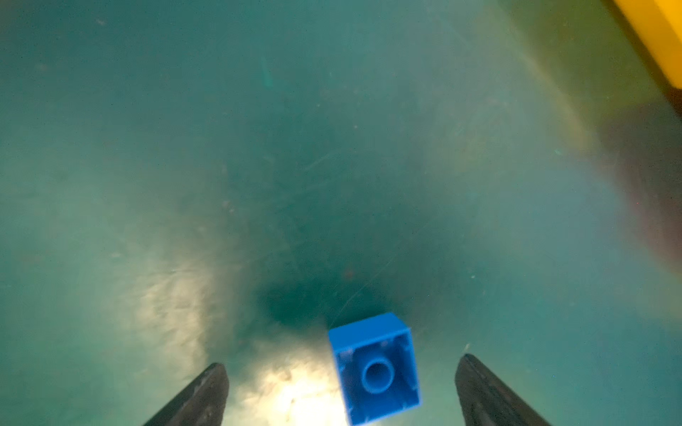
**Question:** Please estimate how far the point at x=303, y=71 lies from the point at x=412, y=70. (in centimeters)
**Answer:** 5.1

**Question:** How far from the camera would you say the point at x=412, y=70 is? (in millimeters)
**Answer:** 112

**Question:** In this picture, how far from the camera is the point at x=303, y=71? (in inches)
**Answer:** 4.1

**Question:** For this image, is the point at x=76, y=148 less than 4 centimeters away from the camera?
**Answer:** no

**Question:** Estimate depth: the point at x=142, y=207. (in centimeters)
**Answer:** 9.9

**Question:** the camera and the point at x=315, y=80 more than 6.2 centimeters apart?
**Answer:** yes

